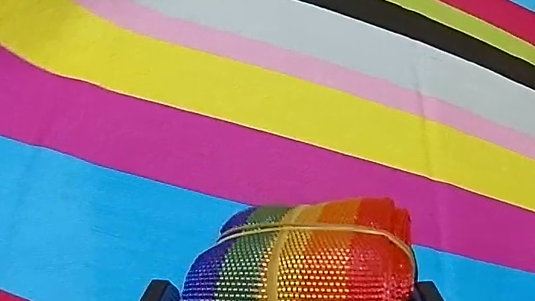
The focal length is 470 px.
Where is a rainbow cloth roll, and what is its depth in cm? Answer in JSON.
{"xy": [296, 300], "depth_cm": 10.4}
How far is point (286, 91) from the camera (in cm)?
24.1
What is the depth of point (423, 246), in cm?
20.6
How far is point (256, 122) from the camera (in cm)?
22.1
